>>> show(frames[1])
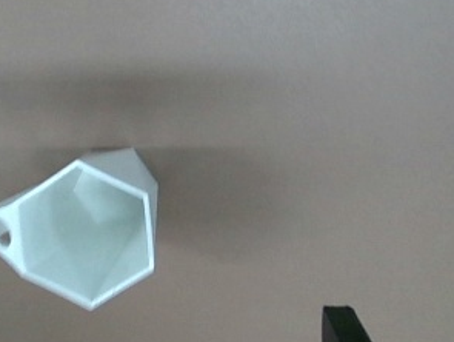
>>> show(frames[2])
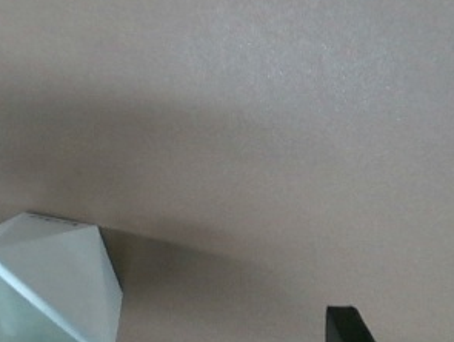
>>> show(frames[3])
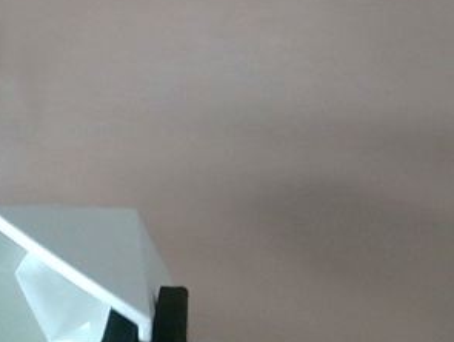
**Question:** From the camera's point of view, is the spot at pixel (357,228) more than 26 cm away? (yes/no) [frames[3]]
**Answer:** Yes

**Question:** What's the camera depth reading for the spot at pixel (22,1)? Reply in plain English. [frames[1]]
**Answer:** 40.4 cm.

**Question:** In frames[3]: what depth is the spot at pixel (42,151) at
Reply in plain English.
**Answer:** Depth: 76.8 cm.

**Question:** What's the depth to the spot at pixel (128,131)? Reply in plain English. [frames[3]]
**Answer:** About 67.5 cm from the camera.

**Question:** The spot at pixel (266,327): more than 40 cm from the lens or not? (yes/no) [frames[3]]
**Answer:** Yes

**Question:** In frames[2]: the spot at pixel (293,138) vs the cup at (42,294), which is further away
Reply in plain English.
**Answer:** The spot at pixel (293,138) is the farther one.

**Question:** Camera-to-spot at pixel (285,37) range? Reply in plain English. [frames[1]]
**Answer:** I'd estimate 41.2 cm.

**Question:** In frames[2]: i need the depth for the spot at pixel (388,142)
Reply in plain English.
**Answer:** It's 25.6 cm away.

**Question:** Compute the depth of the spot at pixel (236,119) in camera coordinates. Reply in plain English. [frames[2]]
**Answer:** Approximately 25.3 cm.

